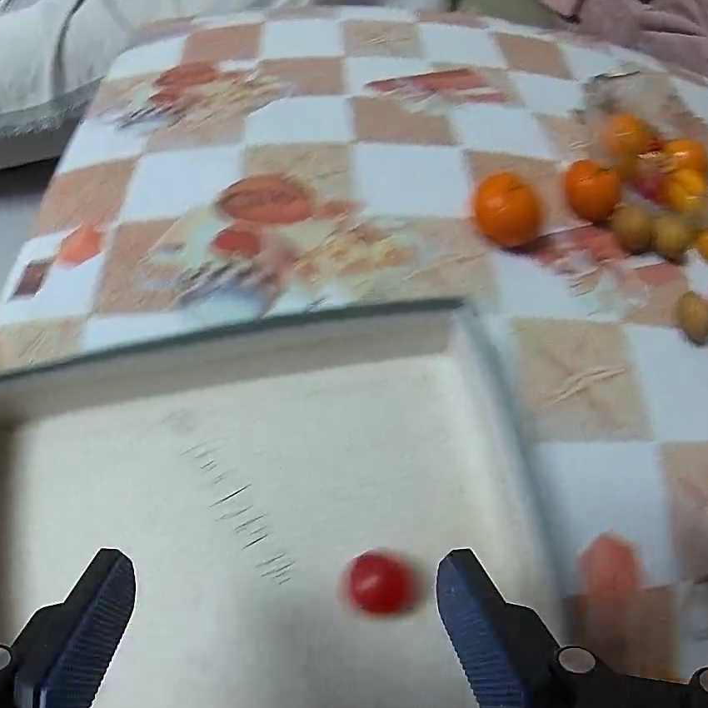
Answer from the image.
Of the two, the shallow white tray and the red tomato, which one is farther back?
shallow white tray
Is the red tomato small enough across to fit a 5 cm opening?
yes
